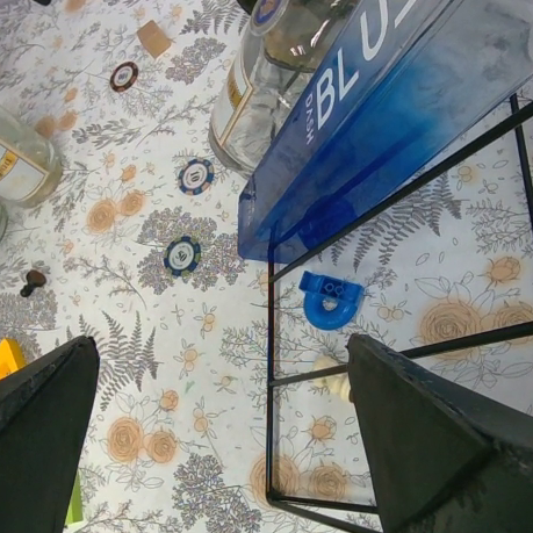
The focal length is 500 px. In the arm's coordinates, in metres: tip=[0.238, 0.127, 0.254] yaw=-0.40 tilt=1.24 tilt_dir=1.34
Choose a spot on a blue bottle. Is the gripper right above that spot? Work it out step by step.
Blue bottle: pixel (430, 58)
Spot straight below the gripper: (385, 409)
Gap right in the picture ≈ 0.068 m
Gap up in the picture ≈ 0.114 m
Picture right, in the arm's axes = (cos(yaw), sin(yaw)) = (cos(-0.40), sin(-0.40)) = (0.921, -0.389)
Picture up, in the arm's axes = (-sin(yaw), cos(yaw)) = (0.389, 0.921)
Move = gap right × picture right + gap up × picture up = 0.068 × (0.921, -0.389) + 0.114 × (0.389, 0.921) = (0.107, 0.079) m
New position = tip + move = (0.238, 0.127) + (0.107, 0.079) = (0.345, 0.206) m
Distance to move = √(0.107² + 0.079²) = 0.133 m
Lined up (within 0.02 m)? 0.133 ≥ 0.02, so no
